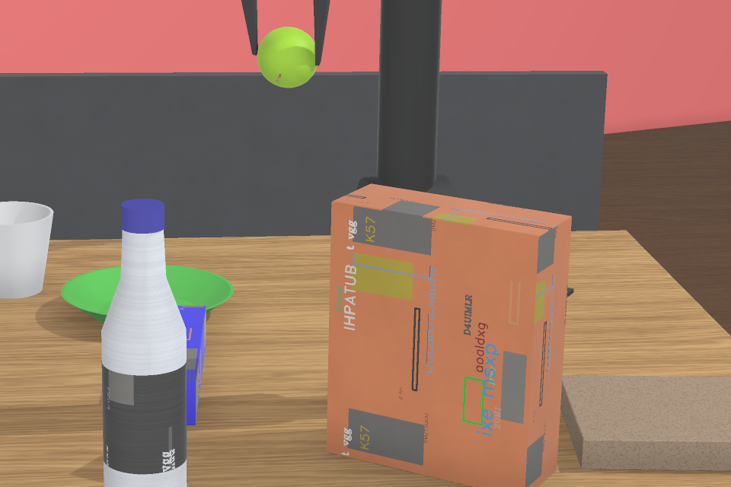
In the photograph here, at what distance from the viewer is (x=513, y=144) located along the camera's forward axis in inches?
87.05

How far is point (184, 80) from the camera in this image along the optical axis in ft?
6.992

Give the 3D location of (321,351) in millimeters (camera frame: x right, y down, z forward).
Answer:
(-40, 98, 1690)

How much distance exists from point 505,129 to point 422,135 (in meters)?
0.732

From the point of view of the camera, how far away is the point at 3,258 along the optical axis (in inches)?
70.48

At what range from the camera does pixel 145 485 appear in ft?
4.339

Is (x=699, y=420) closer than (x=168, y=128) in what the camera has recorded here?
Yes

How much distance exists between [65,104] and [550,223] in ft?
2.972

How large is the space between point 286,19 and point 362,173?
2931 mm

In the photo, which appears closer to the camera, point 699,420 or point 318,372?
point 699,420

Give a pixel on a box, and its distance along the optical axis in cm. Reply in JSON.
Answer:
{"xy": [447, 335], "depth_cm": 138.8}

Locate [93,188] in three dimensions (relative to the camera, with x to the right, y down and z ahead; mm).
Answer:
(-315, -64, 2152)

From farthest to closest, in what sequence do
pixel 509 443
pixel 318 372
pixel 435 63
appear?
1. pixel 318 372
2. pixel 435 63
3. pixel 509 443

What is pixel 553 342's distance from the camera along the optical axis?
4.567ft

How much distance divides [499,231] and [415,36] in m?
0.199

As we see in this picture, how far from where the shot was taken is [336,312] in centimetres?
142.9

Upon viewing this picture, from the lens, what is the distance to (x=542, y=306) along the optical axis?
136.0 centimetres

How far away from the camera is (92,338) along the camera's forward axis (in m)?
1.708
